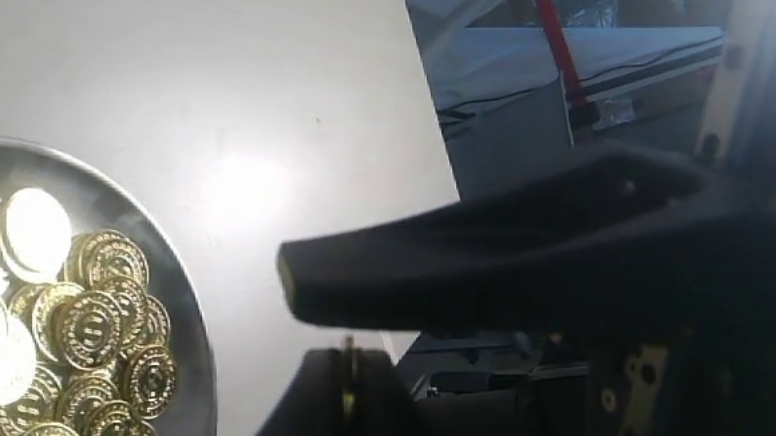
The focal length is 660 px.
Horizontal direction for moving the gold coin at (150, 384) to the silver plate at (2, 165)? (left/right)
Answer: Left
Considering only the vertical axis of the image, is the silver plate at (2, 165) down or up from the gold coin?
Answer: Up
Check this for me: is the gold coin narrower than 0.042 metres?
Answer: Yes
